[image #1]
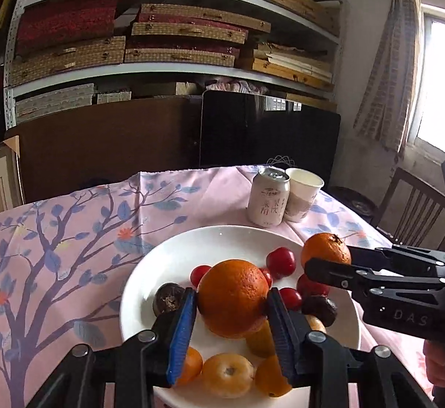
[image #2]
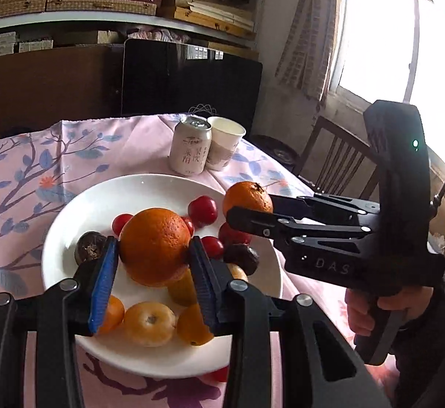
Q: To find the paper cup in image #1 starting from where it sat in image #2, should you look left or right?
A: right
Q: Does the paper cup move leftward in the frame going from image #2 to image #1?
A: no
